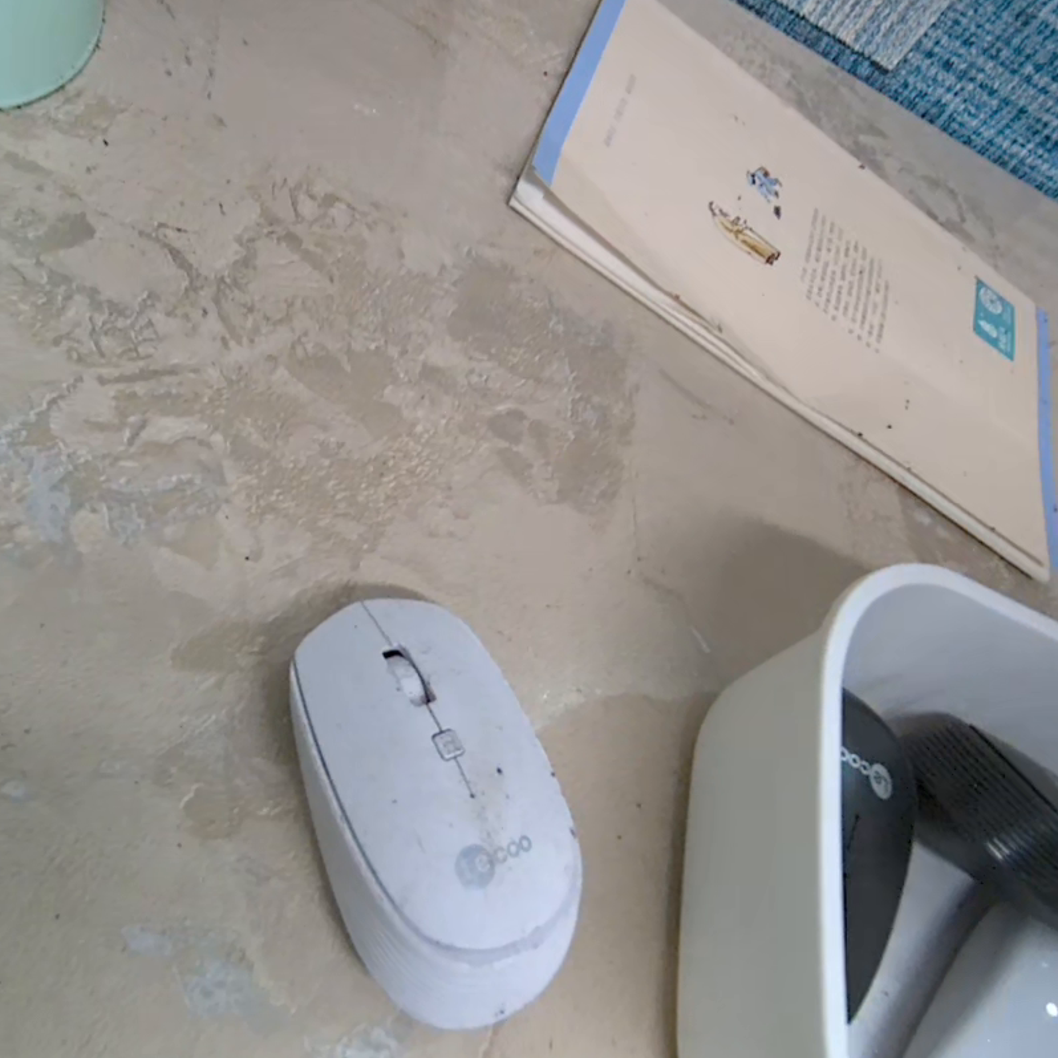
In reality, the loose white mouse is 0.06 m wide.
